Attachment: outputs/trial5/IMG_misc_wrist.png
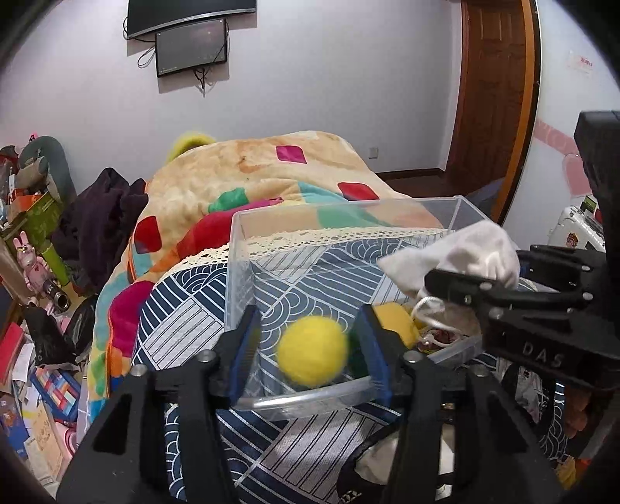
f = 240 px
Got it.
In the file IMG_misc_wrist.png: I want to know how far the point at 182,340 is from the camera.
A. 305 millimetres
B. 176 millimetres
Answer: B. 176 millimetres
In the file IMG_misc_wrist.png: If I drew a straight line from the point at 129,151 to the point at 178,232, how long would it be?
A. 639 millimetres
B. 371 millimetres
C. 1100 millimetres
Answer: C. 1100 millimetres
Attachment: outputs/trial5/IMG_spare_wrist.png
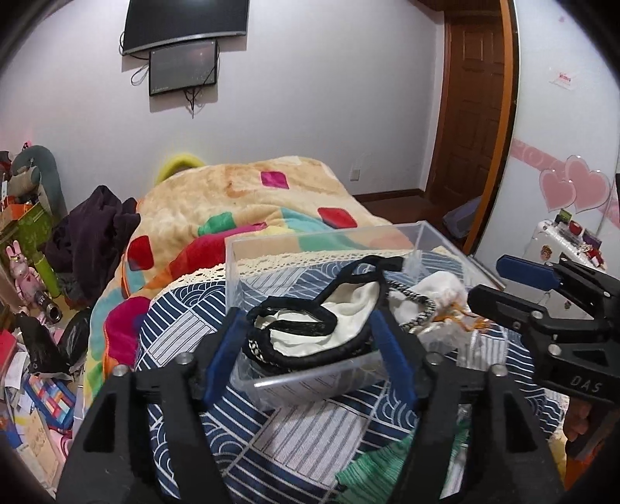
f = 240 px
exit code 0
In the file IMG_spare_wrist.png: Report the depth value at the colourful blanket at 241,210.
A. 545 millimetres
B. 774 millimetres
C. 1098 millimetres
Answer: A. 545 millimetres
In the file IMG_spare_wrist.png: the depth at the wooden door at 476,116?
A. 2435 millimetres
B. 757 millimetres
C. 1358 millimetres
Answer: C. 1358 millimetres
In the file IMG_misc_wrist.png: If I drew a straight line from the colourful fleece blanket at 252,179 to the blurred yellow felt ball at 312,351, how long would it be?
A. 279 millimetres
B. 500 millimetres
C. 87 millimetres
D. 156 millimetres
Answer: B. 500 millimetres
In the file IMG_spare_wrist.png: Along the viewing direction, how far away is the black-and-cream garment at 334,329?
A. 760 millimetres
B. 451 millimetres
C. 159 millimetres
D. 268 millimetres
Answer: C. 159 millimetres
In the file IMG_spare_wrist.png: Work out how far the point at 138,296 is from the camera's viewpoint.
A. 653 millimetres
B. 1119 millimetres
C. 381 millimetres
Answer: C. 381 millimetres
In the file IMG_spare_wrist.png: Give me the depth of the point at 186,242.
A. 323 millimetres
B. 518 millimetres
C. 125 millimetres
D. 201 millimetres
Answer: B. 518 millimetres
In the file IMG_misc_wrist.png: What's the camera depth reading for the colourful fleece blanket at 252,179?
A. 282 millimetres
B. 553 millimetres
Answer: B. 553 millimetres
